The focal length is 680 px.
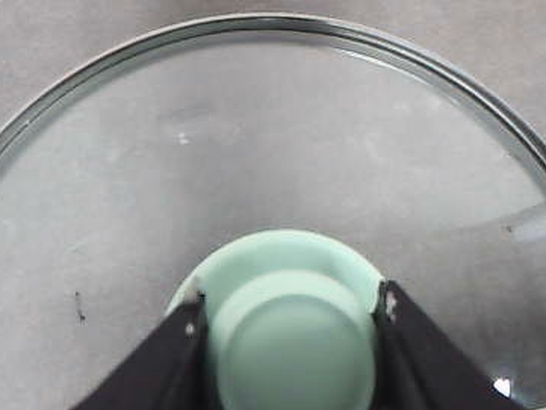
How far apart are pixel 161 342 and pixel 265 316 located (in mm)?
16

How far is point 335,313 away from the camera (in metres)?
0.108

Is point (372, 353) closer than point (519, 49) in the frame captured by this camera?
Yes

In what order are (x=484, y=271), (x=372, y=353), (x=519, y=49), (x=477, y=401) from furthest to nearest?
(x=519, y=49), (x=484, y=271), (x=372, y=353), (x=477, y=401)

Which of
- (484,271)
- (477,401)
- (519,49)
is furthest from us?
(519,49)

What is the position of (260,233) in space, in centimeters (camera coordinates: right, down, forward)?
(-0.2, 0.5, 12.1)

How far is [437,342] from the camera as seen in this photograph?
9.9 cm

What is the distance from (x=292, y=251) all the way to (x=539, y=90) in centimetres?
31.7

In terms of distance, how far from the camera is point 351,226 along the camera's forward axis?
359 millimetres

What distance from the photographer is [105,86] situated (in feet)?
0.530

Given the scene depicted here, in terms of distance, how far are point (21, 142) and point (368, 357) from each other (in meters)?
0.093

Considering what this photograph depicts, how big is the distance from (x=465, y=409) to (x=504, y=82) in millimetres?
338

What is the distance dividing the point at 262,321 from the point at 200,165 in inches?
10.08

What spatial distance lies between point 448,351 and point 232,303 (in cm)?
3.4

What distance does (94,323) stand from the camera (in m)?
0.364

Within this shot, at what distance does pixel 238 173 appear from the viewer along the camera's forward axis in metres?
0.365

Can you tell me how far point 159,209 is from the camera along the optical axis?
36.0 cm

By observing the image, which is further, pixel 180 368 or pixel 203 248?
pixel 203 248

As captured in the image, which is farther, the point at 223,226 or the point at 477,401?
the point at 223,226

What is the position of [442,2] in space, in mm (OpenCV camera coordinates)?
(101, -121, 399)

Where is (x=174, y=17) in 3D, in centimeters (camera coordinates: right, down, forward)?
(-5.8, -11.0, 39.7)

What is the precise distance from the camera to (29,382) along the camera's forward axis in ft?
1.158

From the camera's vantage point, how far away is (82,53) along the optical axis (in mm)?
392
